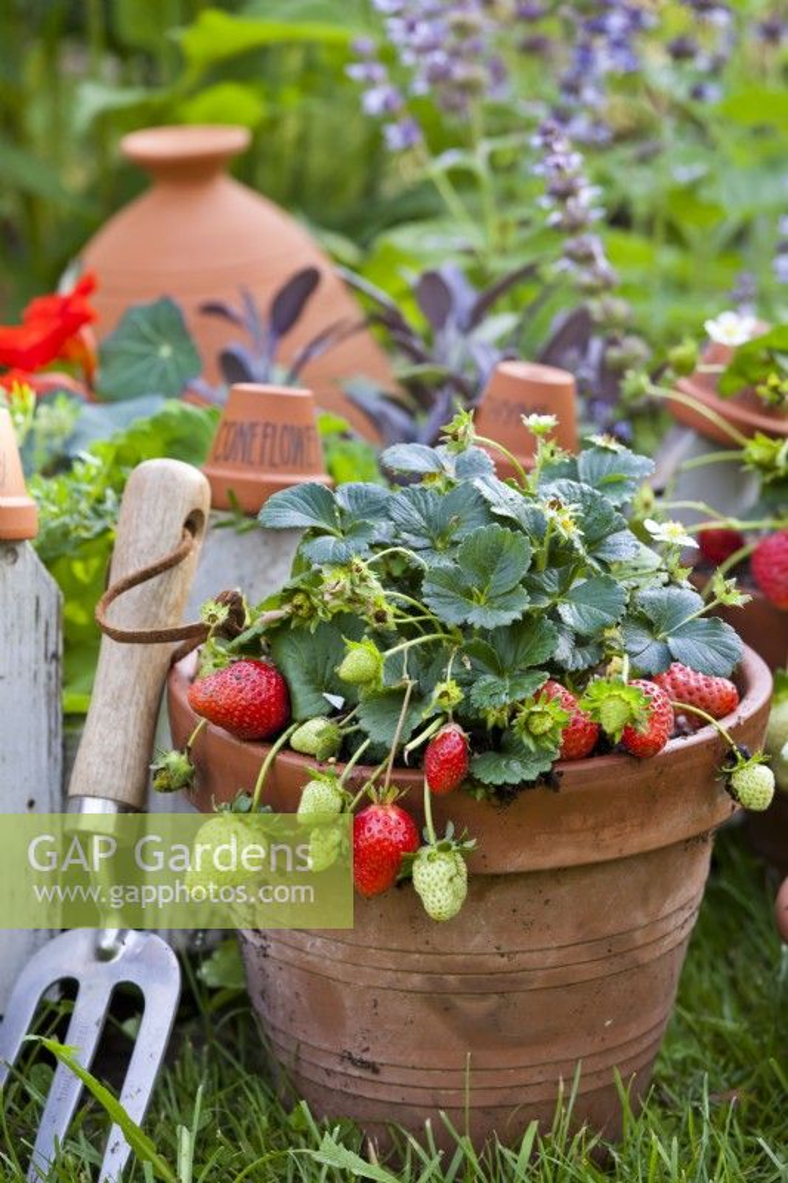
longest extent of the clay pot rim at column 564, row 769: 226mm
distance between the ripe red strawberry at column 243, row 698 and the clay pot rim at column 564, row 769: 124mm
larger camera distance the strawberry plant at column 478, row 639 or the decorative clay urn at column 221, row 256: The decorative clay urn
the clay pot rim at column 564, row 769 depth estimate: 873mm
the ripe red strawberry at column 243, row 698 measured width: 31mm
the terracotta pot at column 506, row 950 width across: 241mm
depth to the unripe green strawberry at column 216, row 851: 877mm
